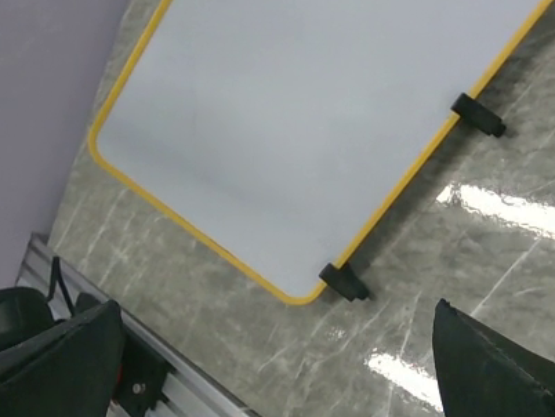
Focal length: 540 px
Q: From the camera's point of view, is the spot at pixel [554, 228] or the spot at pixel [483, 355] farther away?
A: The spot at pixel [554, 228].
Q: From the camera's point of view, is the spot at pixel [195, 115] or the spot at pixel [24, 300] farther away?
A: The spot at pixel [24, 300].
Q: From the camera's point of view, is the spot at pixel [290, 130] or the spot at pixel [552, 338] farther away?
A: The spot at pixel [290, 130].
